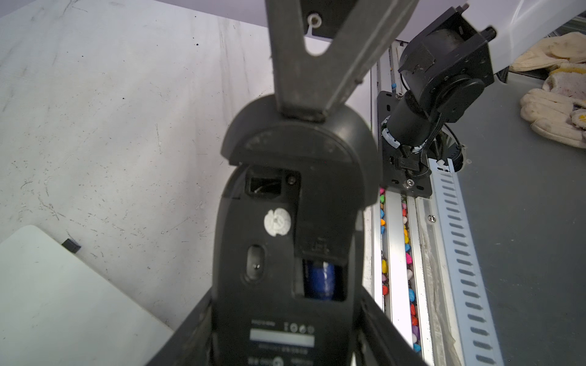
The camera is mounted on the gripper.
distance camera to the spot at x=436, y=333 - 21 cm
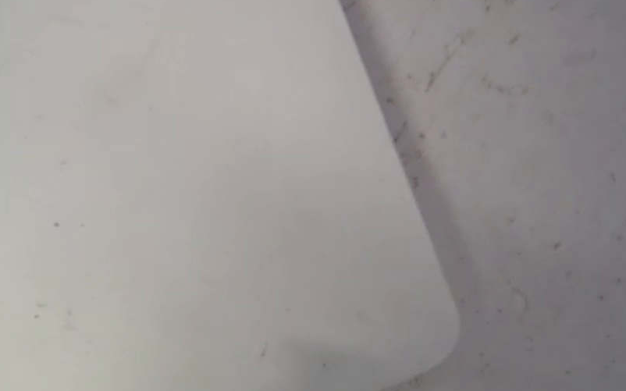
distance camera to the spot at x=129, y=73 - 11 cm
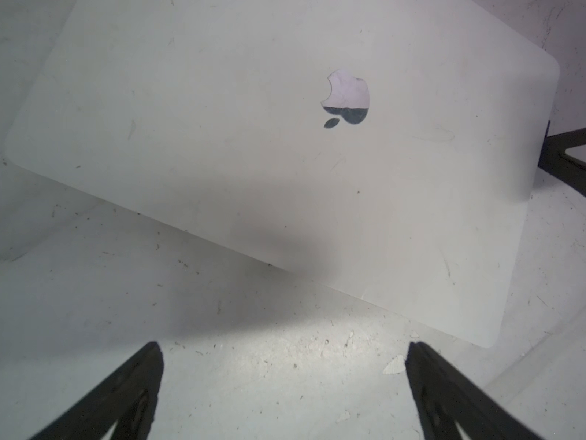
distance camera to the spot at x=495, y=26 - 19 cm
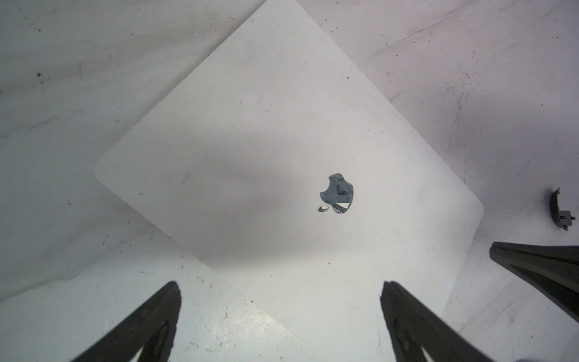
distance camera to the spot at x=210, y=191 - 15 cm
